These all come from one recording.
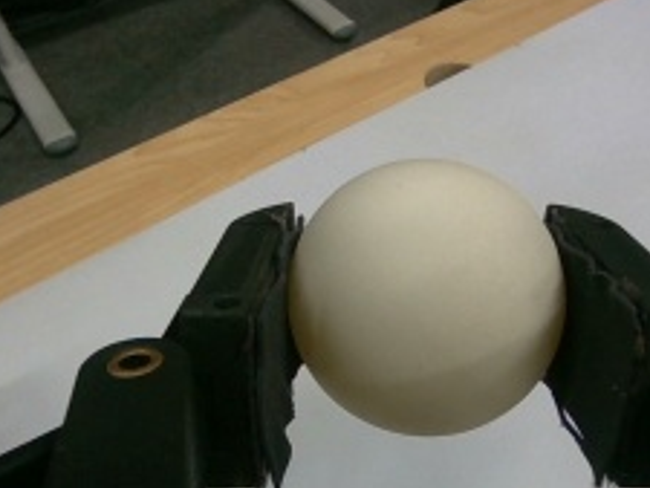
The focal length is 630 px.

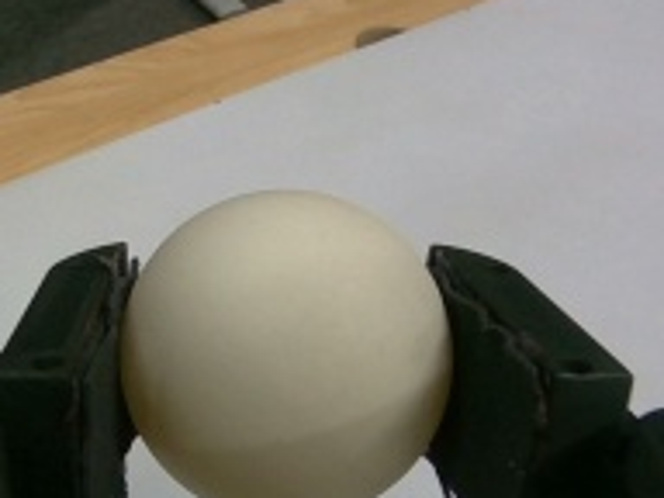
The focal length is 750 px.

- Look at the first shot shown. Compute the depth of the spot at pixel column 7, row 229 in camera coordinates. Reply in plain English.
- Close to 40.1 centimetres.
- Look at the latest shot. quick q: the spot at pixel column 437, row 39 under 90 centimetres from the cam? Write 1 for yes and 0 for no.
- 1
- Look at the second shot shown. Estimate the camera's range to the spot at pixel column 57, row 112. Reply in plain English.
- The depth is 42.3 centimetres.
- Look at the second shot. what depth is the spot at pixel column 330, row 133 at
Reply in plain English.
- 40.9 centimetres, roughly.
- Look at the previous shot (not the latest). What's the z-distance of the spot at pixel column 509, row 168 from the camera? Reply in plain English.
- 38.4 centimetres.
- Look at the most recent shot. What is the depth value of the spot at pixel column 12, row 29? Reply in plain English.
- The camera is 153.1 centimetres from the spot at pixel column 12, row 29.
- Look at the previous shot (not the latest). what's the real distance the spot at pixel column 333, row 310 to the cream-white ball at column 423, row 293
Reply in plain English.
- roughly 1.3 centimetres
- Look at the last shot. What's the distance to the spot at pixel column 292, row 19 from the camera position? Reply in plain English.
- The spot at pixel column 292, row 19 sits about 52.6 centimetres away.
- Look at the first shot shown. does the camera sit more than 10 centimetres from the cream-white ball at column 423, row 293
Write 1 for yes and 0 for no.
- 0
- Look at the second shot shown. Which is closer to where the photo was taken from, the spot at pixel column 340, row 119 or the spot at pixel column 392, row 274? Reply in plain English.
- The spot at pixel column 392, row 274 is nearer the lens.
